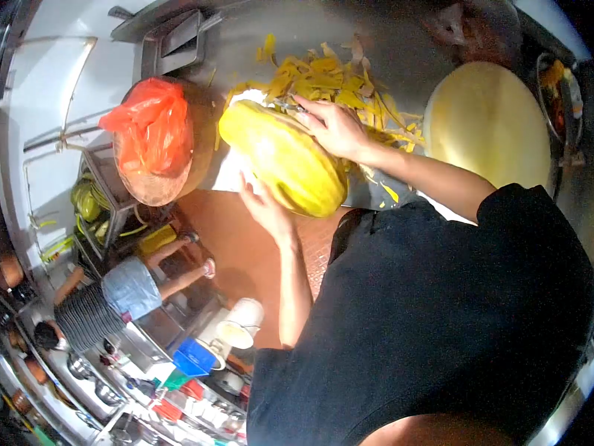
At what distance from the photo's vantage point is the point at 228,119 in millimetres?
429

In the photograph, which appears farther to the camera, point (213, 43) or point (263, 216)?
point (213, 43)

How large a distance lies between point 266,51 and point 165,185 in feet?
1.541

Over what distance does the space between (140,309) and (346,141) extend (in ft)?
4.778

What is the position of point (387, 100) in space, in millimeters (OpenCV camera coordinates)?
(219, -288, 455)

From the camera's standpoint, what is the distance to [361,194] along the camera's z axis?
1.836 feet

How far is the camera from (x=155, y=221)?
1683 mm

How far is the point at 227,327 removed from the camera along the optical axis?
1.693m

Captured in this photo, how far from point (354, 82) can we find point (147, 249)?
2025 millimetres

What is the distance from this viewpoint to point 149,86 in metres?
0.404

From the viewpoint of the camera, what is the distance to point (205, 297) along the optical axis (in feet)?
6.751

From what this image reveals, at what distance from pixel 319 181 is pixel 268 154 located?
4.20 inches

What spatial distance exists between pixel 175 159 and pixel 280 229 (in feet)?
1.164

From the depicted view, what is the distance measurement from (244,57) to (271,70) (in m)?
0.098

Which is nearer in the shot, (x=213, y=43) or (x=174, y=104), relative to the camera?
(x=174, y=104)

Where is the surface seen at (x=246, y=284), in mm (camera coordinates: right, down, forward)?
(-429, 524, 1860)

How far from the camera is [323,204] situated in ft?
1.455

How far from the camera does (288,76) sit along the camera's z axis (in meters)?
0.478

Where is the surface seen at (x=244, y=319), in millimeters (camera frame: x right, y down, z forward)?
(-409, 771, 1678)

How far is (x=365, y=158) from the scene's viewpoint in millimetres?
323
